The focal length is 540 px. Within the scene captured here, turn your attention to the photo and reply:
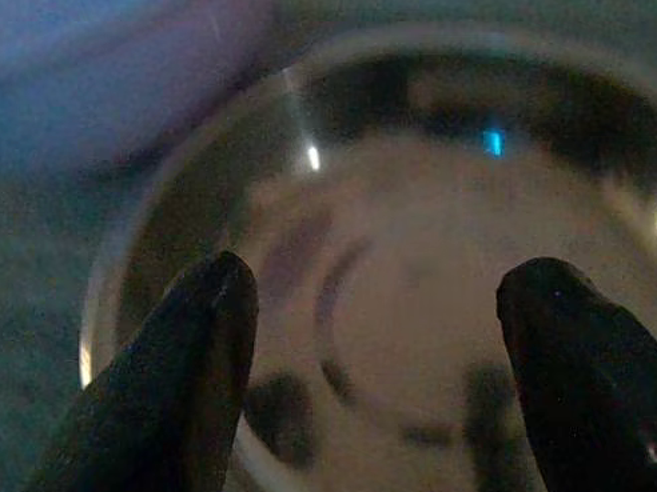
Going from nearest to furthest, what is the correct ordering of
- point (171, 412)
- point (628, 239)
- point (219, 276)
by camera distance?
point (171, 412) → point (219, 276) → point (628, 239)

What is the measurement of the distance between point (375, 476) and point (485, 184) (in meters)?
0.081

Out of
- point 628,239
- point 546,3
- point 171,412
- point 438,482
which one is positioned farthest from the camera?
point 546,3

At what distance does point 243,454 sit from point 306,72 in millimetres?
98

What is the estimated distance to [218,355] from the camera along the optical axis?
0.074m

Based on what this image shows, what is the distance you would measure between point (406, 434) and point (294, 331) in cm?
3.5

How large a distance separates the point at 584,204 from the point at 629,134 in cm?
2.0

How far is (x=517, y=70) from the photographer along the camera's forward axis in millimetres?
144

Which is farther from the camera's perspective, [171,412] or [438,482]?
[438,482]

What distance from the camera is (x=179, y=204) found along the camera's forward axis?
0.137 meters

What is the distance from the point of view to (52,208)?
0.480 feet

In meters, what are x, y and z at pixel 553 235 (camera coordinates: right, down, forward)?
(0.058, -0.003, 0.139)

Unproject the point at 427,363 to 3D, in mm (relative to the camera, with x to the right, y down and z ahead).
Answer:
(23, 27, 126)

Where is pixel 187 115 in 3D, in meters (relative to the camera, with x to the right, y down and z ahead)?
(-0.040, -0.037, 0.153)

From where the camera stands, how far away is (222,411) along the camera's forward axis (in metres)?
0.079

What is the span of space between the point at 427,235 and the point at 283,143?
1.83 inches

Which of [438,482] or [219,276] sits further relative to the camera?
[438,482]

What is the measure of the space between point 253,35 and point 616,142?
0.108 meters

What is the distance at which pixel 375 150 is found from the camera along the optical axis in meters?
0.153

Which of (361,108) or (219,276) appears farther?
(361,108)

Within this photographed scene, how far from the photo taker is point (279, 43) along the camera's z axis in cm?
16.7

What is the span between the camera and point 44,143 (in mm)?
150

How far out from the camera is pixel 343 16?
6.96 inches
